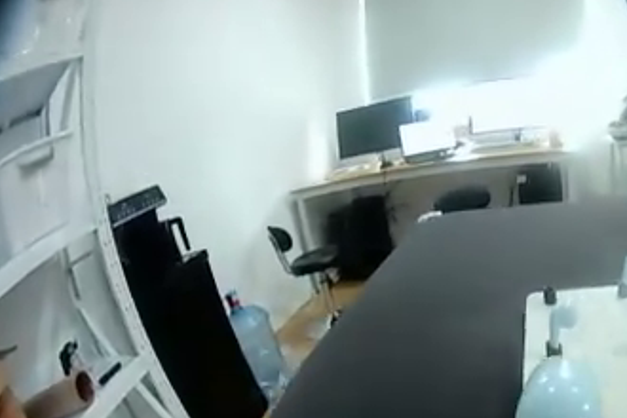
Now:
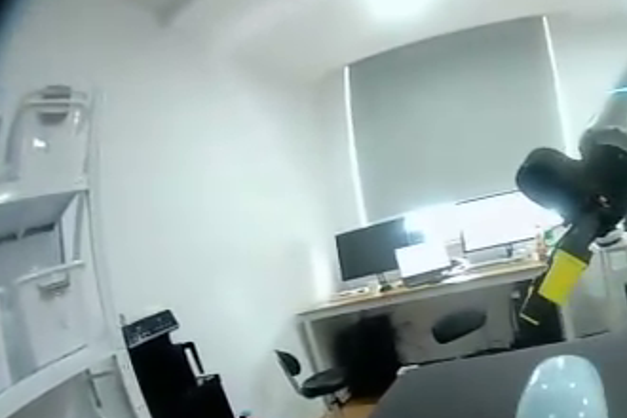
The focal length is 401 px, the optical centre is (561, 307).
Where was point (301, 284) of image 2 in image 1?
[296, 160]
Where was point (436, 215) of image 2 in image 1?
[445, 94]
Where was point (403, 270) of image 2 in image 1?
[406, 149]
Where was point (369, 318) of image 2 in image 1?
[365, 197]
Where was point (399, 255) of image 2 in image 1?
[403, 132]
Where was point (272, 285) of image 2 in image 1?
[267, 161]
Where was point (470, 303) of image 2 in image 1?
[473, 181]
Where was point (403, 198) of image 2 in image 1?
[414, 77]
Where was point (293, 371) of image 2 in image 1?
[284, 247]
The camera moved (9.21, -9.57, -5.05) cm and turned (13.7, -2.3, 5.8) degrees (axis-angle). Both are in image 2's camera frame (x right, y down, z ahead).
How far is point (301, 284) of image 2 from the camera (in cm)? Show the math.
Match in image 1: (296, 160)
Lens distortion: too large to triangulate
Depth by eye ≈ 221.1 cm
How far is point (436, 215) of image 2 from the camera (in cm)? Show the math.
Match in image 1: (445, 94)
Lens distortion: too large to triangulate
Depth by eye ≈ 246.8 cm
